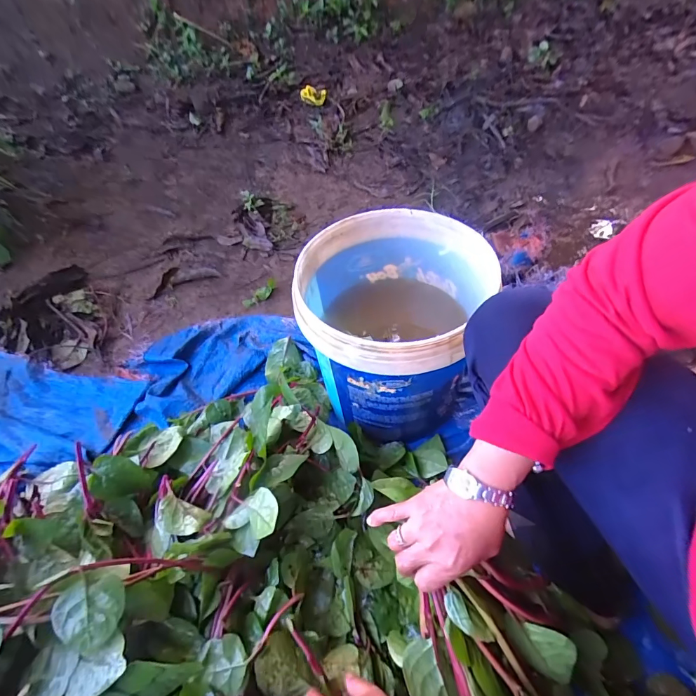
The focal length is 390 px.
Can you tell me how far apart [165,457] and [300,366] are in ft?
1.008

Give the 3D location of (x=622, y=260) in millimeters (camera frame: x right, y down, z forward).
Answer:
(216, -69, 310)

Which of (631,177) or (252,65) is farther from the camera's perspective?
(252,65)

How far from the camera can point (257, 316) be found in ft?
3.101

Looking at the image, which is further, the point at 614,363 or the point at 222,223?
the point at 222,223

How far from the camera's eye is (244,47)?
1857mm

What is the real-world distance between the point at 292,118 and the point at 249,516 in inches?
59.05

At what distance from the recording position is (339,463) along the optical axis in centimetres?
67.0

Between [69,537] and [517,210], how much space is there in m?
1.234

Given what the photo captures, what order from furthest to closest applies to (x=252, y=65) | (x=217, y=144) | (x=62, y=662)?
1. (x=252, y=65)
2. (x=217, y=144)
3. (x=62, y=662)

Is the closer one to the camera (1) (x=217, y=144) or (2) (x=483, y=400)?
(2) (x=483, y=400)

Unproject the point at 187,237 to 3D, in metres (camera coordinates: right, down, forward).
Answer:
(-0.502, -0.346, 1.233)

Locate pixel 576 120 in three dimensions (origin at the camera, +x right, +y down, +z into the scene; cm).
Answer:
(75.8, -75.6, 130.8)

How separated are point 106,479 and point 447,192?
3.653ft

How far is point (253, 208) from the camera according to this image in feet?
3.853

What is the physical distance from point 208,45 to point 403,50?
3.334ft

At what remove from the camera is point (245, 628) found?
1.613ft

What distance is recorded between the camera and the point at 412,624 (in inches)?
21.06

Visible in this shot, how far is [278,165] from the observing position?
4.821ft

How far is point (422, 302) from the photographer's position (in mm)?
749

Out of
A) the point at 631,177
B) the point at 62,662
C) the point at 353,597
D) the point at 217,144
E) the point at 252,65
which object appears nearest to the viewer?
the point at 62,662

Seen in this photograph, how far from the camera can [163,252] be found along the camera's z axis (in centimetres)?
113.6

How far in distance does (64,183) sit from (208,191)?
515mm
